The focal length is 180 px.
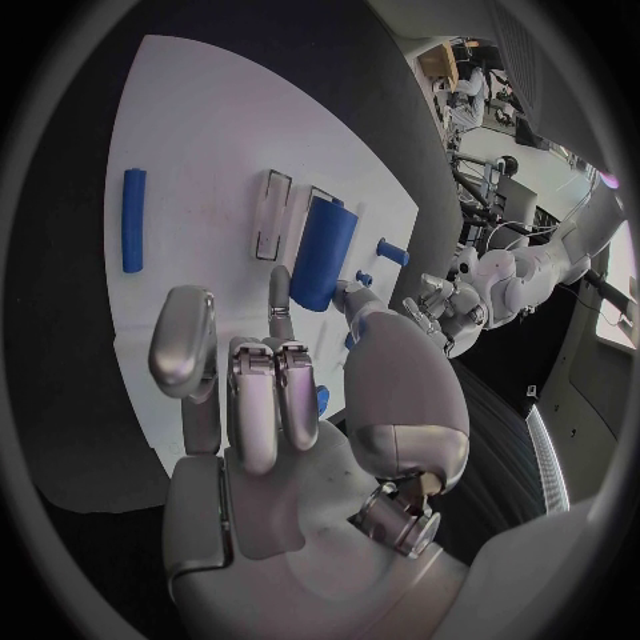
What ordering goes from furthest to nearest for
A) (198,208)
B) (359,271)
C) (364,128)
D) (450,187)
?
(450,187), (359,271), (364,128), (198,208)

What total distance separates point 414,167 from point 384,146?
9.1cm

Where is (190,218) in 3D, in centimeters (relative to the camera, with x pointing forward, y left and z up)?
(9.8, 8.8, 5.7)

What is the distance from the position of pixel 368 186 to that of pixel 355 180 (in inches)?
0.93

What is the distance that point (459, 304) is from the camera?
0.869 feet

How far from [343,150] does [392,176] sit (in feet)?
0.316

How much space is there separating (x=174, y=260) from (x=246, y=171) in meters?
0.074

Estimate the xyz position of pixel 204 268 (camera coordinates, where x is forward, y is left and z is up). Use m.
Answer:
(0.118, 0.085, 0.031)

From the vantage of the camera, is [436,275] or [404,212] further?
[436,275]

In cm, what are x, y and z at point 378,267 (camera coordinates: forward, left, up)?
(24.6, -8.9, 6.2)

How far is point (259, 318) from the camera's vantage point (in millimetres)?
167

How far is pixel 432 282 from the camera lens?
0.878 feet

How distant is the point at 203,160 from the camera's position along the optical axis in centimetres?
8.7

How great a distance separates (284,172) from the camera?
12.5 cm

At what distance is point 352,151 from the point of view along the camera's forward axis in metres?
0.151

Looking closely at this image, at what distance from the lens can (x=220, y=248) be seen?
0.120 m

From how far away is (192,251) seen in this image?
0.353 feet

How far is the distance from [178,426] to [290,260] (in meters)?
0.188

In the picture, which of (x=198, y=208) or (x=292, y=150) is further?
(x=292, y=150)

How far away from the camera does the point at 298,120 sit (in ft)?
0.363

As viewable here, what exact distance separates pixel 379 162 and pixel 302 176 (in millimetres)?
111

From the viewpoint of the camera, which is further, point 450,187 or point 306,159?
point 450,187

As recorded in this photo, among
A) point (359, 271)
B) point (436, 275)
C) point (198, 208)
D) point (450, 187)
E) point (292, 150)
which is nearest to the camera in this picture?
point (198, 208)
